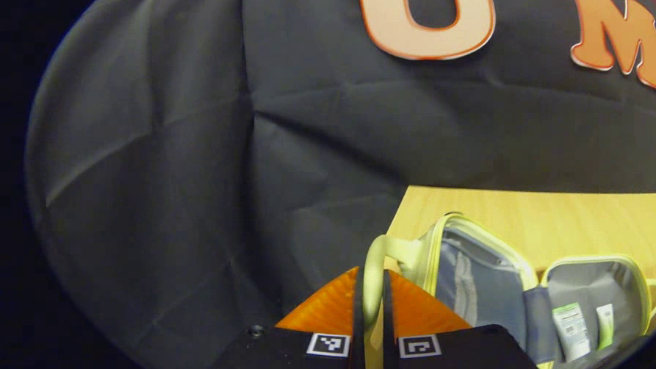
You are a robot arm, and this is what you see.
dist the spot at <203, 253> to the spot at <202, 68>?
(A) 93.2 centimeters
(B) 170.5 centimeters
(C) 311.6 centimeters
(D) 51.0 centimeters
D

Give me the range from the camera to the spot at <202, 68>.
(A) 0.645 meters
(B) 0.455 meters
B

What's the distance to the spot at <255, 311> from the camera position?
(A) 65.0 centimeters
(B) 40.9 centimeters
A

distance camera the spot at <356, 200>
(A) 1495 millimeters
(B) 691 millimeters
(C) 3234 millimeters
B

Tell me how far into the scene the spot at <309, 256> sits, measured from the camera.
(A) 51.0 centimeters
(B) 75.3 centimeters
B

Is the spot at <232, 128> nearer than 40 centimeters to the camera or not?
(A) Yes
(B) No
B

